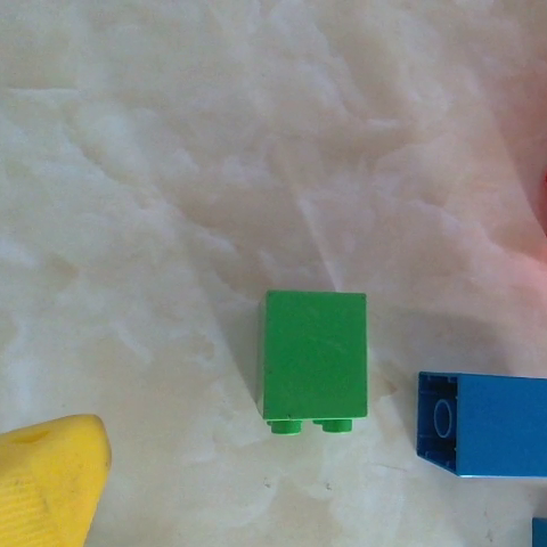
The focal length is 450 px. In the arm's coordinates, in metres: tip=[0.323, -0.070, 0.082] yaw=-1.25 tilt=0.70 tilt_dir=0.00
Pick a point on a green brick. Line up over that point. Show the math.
Green brick: at (316, 360)
Spot straight below the gripper: (296, 421)
Gap right in the picture ≈ 0.006 m
Gap up in the picture ≈ 0.018 m
Picture right, in the arm's axes = (cos(yaw), sin(yaw)) = (cos(-1.25), sin(-1.25)) = (0.315, -0.949)
Picture up, in the arm's axes = (-sin(yaw), cos(yaw)) = (0.949, 0.315)
Move = gap right × picture right + gap up × picture up = 0.006 × (0.315, -0.949) + 0.018 × (0.949, 0.315) = (0.019, 0.000) m
Target = tip + move = (0.323, -0.070) + (0.019, 0.000) = (0.342, -0.070) m
Distance to move = √(0.019² + 0.000²) = 0.019 m
Lined up to begin with (within 0.02 m)? 0.019 < 0.02, so yes
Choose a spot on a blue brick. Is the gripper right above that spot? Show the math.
Blue brick: at (489, 424)
Spot straight below the gripper: (296, 421)
Gap right in the picture ≈ 0.063 m
Gap up in the picture ≈ -0.002 m
Picture right, in the arm's axes = (cos(yaw), sin(yaw)) = (cos(-1.25), sin(-1.25)) = (0.315, -0.949)
Picture up, in the arm's axes = (-sin(yaw), cos(yaw)) = (0.949, 0.315)
Move = gap right × picture right + gap up × picture up = 0.063 × (0.315, -0.949) + (-0.002) × (0.949, 0.315) = (0.018, -0.060) m
Target = tip + move = (0.323, -0.070) + (0.018, -0.060) = (0.341, -0.130) m
Distance to move = √(0.018² + (-0.060)²) = 0.063 m
Lined up (within 0.02 m)? 0.063 ≥ 0.02, so no
